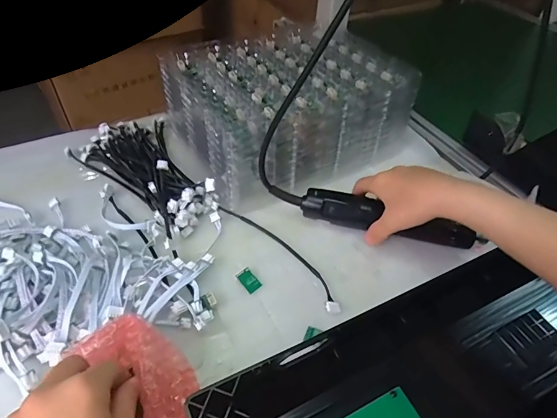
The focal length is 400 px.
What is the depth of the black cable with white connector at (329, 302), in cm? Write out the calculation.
Edge pixels: (219, 205), (334, 313)
True span across the view ~ 17.6 cm
Span in the image = sqrt((334 - 219)**2 + (313 - 205)**2) = 158 px
Depth = focal length * true span / span in the image = 400 * 17.6 / 158 = 44.6 cm
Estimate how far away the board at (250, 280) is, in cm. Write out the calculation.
Edge pixels: (240, 271), (256, 290)
True span across the view ~ 2.6 cm
Span in the image = sqrt((256 - 240)**2 + (290 - 271)**2) = 25 px
Depth = focal length * true span / span in the image = 400 * 2.6 / 25 = 41.6 cm
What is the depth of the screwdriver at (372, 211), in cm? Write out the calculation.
Edge pixels: (300, 205), (487, 240)
True span across the view ~ 22.2 cm
Span in the image = sqrt((487 - 300)**2 + (240 - 205)**2) = 190 px
Depth = focal length * true span / span in the image = 400 * 22.2 / 190 = 46.7 cm
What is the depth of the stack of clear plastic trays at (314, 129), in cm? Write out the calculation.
Edge pixels: (178, 137), (419, 71)
True span across the view ~ 34.4 cm
Span in the image = sqrt((419 - 178)**2 + (137 - 71)**2) = 250 px
Depth = focal length * true span / span in the image = 400 * 34.4 / 250 = 55.0 cm
